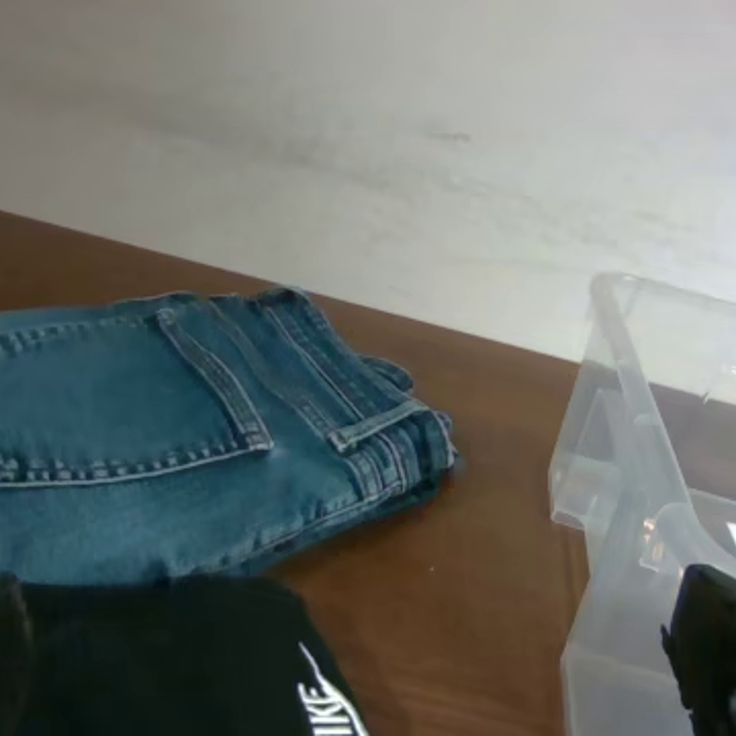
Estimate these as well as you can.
lateral/vertical alignment correction for the white logo at pixel (322, 696)
In centimetres, please.
Answer:
1.3 cm left and 14.0 cm down, roughly.
Quick one: gripper-relative move to the black garment at pixel (180, 657), all three components (centimetres)?
Answer:
Move 6.5 cm left, 13.0 cm down and 10.1 cm forward.
Is the jeans at pixel (140, 440) inside 50 cm of the manipulator's finger tips? Yes or no?
Answer:
Yes
Question for the scene: gripper goes 5 cm ahead in its facing direction — is the white logo at pixel (322, 696) still beyond it? Yes or no?
Answer:
Yes
